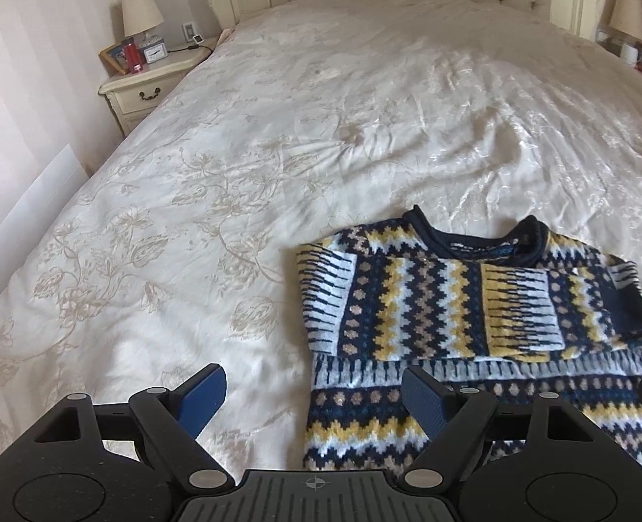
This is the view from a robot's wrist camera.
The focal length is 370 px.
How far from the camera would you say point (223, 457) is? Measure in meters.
0.279 meters
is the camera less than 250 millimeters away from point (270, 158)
no
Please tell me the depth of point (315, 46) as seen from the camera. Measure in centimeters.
97.0 centimeters
